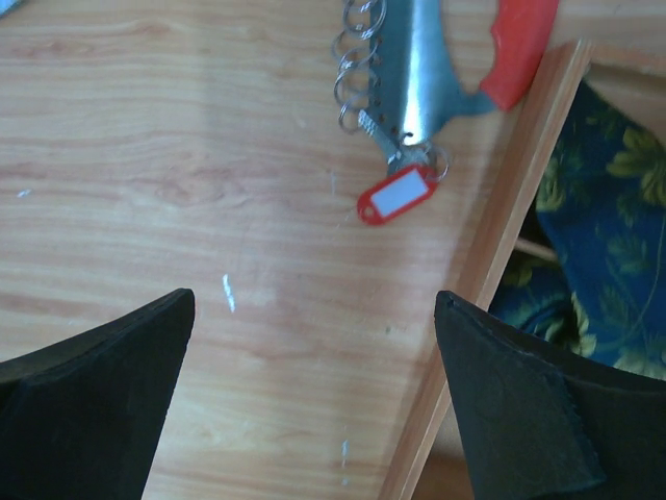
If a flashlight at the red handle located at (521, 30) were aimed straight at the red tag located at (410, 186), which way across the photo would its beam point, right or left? left
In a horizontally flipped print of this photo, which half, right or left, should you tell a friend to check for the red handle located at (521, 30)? left
